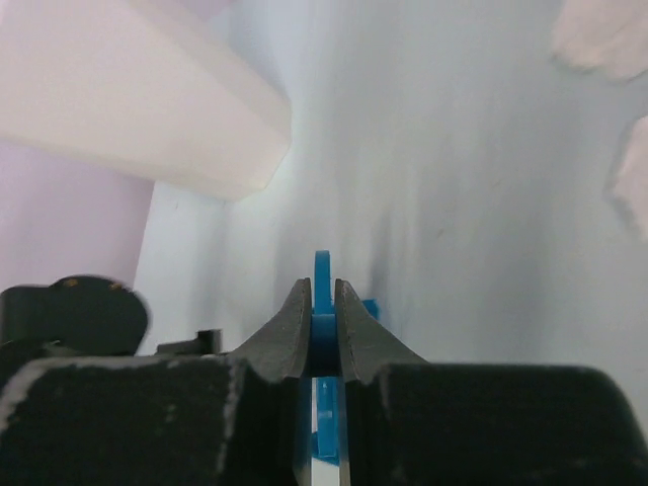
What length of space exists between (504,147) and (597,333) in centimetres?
15.1

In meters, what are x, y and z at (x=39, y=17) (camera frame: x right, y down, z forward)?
(-0.209, -0.165, 0.284)

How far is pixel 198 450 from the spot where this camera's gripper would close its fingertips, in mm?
117

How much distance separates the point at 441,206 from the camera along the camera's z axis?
33.6cm

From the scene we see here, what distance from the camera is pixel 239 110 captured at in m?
0.429

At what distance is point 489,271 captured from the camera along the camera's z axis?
29.7cm

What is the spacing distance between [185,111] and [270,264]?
18.9 cm

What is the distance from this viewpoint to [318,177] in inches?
17.64

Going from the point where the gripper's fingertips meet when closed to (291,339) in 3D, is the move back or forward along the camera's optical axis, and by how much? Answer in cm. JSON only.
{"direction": "back", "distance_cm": 5.8}

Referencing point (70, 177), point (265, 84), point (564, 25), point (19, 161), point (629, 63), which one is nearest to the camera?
point (629, 63)

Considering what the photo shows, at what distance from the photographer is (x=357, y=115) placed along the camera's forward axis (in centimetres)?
42.9

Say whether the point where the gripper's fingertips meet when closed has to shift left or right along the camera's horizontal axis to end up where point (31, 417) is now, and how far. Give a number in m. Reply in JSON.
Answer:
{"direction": "left", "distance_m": 0.023}

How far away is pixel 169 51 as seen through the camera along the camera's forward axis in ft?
1.175

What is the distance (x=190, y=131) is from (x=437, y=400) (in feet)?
1.373

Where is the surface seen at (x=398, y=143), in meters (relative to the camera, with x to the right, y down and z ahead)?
(0.068, -0.099, 0.383)

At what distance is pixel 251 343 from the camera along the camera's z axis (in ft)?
0.293

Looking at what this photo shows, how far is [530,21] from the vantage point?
321mm

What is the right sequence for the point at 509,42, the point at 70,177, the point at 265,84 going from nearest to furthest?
the point at 509,42
the point at 265,84
the point at 70,177

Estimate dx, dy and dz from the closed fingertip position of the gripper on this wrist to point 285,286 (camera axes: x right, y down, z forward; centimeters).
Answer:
(-4.8, 2.8, 29.5)

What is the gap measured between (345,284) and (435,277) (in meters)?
0.203

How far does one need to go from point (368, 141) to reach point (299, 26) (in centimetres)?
25.2

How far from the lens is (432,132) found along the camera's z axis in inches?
14.14

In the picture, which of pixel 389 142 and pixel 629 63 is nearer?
pixel 629 63

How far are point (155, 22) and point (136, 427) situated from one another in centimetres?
40.3

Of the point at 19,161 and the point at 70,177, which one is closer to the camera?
the point at 19,161

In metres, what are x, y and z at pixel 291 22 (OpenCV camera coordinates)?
(-0.053, -0.318, 0.560)

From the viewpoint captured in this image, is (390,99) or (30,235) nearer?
(390,99)
